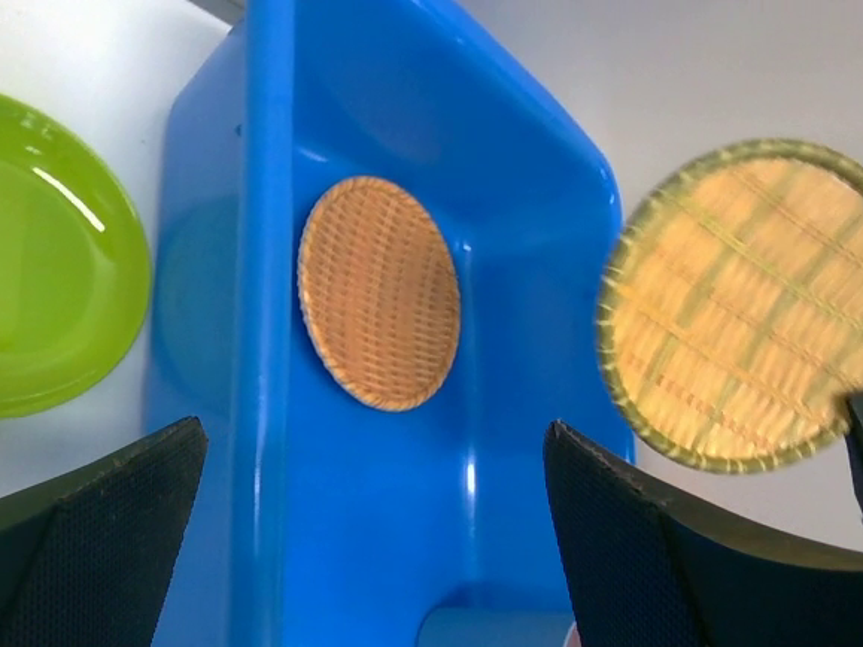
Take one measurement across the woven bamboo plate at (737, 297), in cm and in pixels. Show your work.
Actual size ≈ 16.8 cm
Edges: (734, 145), (734, 471)
Size in pixels = 471 − 145 = 326 px
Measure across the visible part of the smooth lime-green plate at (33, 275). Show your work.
Actual size ≈ 14.3 cm
Edges: (33, 109), (33, 410)
Size in pixels = 410 − 109 = 301 px
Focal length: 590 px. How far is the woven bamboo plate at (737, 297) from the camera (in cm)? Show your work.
Depth = focal length × actual size ÷ size in pixels = 590 × 16.8 ÷ 326 = 30.4 cm
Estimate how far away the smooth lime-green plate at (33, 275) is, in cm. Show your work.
Depth = focal length × actual size ÷ size in pixels = 590 × 14.3 ÷ 301 = 28.0 cm
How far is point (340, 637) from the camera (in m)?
0.404
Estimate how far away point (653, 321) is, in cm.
30.7
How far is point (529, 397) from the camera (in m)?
0.515
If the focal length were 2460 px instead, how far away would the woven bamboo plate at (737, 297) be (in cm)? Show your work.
Depth = focal length × actual size ÷ size in pixels = 2460 × 16.8 ÷ 326 = 126.8 cm
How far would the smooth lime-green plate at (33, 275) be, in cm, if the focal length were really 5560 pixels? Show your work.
Depth = focal length × actual size ÷ size in pixels = 5560 × 14.3 ÷ 301 = 264.1 cm
